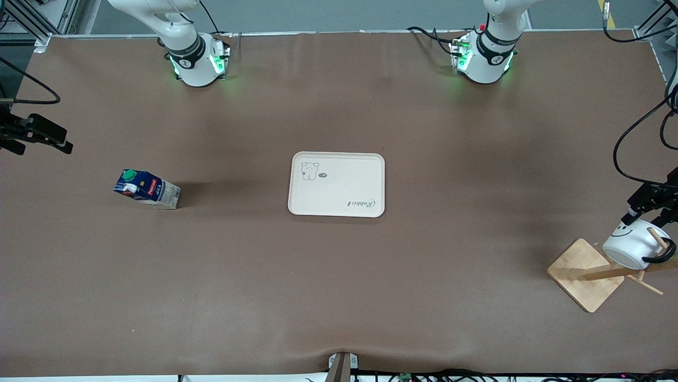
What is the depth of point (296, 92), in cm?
126.5
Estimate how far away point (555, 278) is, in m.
1.014
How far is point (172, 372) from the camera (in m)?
0.950
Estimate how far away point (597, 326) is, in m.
0.972
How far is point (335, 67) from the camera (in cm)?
129.0
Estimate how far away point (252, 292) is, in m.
1.027
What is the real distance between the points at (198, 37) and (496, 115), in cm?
104.4
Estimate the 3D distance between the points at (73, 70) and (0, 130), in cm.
95.5
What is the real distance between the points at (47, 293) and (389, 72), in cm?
130.3
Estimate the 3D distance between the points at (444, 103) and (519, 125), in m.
0.262
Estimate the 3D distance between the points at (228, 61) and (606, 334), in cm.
150.3
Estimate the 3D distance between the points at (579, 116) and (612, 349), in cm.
74.2
